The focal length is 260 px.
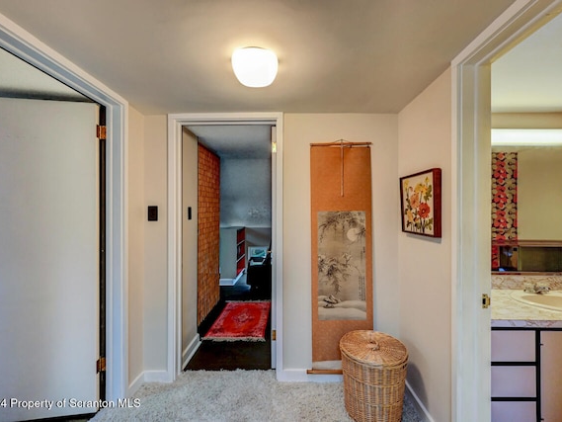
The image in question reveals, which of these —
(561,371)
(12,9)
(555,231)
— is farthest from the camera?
(555,231)

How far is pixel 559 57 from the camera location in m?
1.35

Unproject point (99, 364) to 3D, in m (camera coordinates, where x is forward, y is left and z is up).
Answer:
(1.82, 1.25, -1.06)

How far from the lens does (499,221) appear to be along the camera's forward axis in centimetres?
200

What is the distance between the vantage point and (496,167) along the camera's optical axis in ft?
6.59

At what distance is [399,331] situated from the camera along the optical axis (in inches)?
82.1

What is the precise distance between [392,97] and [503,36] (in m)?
0.77

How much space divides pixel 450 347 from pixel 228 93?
2032mm

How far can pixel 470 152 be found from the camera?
1313 mm

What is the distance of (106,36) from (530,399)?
2923 millimetres

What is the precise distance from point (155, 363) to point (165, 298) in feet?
1.75

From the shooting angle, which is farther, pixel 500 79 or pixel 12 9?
pixel 500 79

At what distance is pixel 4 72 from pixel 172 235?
4.67 ft

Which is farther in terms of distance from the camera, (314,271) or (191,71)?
(314,271)

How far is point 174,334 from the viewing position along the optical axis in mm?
2147

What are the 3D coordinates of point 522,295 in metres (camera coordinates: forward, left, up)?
(1.84, -1.76, -0.61)

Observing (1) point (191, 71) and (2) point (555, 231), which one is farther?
(2) point (555, 231)

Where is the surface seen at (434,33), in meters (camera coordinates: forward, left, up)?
(1.12, -0.67, 0.78)

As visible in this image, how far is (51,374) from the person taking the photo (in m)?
1.72

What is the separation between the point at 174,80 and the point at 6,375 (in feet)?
6.94

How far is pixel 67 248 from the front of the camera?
1731mm

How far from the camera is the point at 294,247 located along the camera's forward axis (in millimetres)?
2148

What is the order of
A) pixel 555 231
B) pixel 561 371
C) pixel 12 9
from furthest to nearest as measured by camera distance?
pixel 555 231
pixel 561 371
pixel 12 9
